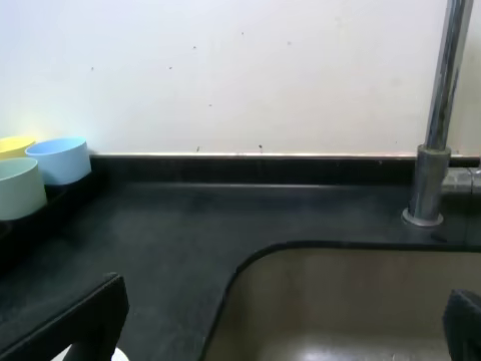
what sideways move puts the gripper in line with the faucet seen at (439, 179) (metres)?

Right by 0.142 meters

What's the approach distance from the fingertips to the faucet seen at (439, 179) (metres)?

0.224 meters

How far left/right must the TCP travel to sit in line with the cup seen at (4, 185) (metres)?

Left by 0.328 meters

